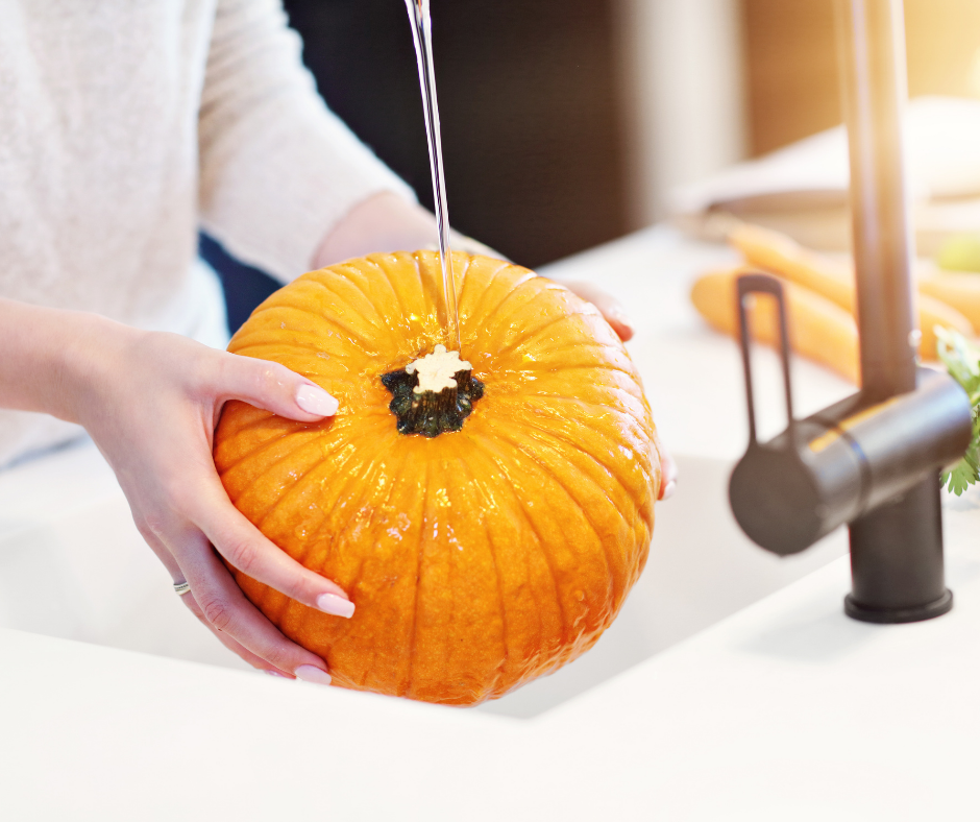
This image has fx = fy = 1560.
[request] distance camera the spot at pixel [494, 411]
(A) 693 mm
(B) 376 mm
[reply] (A)
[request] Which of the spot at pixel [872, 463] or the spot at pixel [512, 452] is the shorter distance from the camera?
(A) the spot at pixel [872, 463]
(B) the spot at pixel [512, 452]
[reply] (A)
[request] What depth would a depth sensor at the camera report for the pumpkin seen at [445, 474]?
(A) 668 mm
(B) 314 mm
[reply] (A)
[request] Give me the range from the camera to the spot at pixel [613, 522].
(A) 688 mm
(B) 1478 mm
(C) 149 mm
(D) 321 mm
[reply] (A)
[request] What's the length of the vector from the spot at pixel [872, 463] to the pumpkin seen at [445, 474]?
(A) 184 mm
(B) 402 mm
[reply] (A)
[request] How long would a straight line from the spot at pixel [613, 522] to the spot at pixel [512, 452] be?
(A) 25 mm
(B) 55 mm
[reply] (B)
